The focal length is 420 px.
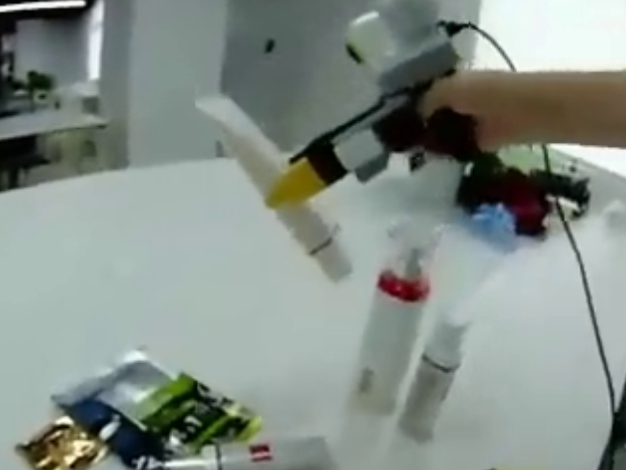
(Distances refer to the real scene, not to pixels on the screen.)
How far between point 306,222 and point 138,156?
8.717ft

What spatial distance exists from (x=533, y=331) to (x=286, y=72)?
2.961 meters

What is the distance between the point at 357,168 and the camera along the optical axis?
0.300m

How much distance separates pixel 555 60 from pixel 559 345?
2.026m

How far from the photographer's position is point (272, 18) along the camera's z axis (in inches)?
120.97

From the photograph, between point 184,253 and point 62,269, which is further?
point 184,253

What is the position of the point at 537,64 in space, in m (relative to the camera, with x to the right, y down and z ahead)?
(1.240, -0.973, 1.961)

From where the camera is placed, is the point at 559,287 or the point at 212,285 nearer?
the point at 212,285

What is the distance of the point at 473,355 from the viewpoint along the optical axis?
46.7cm

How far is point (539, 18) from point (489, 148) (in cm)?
224.7

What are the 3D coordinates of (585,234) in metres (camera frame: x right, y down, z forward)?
(0.857, -0.035, 1.131)

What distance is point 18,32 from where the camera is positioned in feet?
13.439

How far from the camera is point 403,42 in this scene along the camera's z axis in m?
0.273

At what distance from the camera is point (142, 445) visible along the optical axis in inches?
11.10

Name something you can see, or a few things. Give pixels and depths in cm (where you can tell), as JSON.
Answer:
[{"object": "red band", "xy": [403, 287]}, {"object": "smaller white bottle", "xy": [433, 369], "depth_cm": 31.1}, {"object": "tube", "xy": [270, 176], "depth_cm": 32.3}]

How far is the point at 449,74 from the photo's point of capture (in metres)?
0.286

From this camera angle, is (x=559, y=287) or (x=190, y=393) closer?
(x=190, y=393)

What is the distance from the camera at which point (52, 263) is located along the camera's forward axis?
53.7 cm
